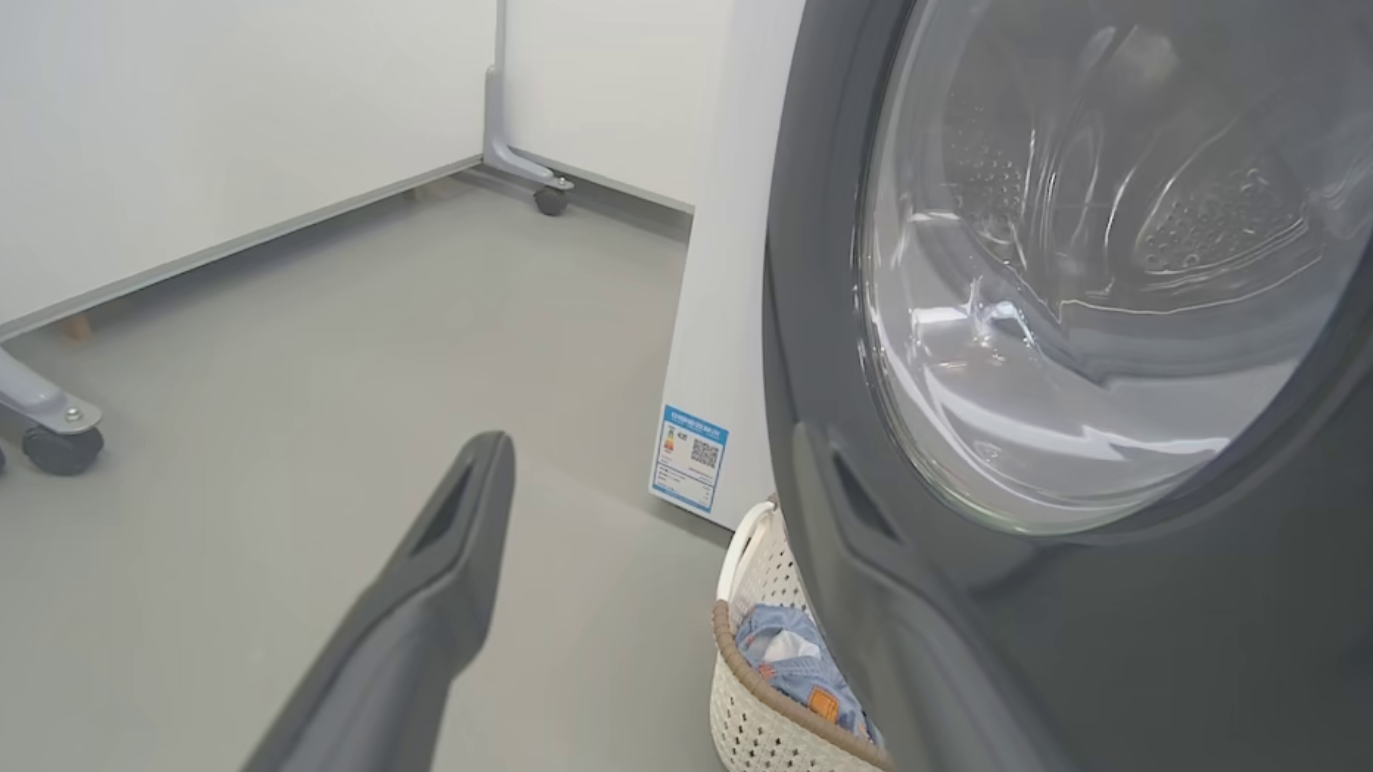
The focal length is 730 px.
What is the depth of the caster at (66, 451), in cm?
62.4
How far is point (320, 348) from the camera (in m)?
0.880
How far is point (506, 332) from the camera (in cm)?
96.6
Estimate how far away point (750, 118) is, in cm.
52.2
